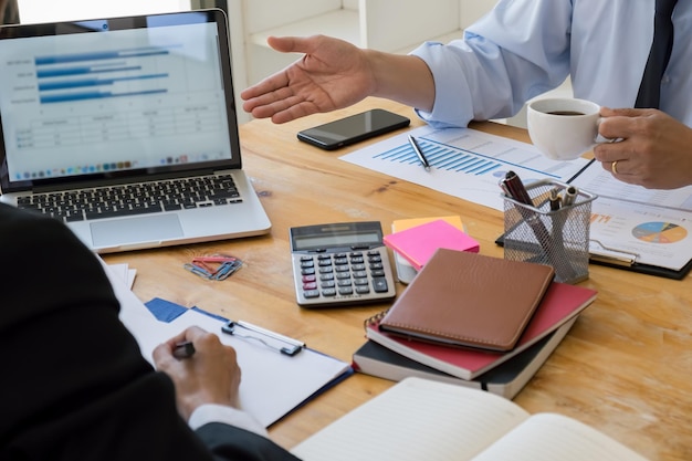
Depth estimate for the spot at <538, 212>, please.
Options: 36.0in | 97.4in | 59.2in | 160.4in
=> 59.2in
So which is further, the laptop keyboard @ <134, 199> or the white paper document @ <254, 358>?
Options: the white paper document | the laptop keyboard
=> the laptop keyboard
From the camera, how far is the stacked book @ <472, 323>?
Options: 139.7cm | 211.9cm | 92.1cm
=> 139.7cm
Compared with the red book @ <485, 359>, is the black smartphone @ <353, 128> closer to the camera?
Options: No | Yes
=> No
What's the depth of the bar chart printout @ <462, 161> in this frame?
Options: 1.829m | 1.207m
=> 1.829m
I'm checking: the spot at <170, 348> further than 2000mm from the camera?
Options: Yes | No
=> No
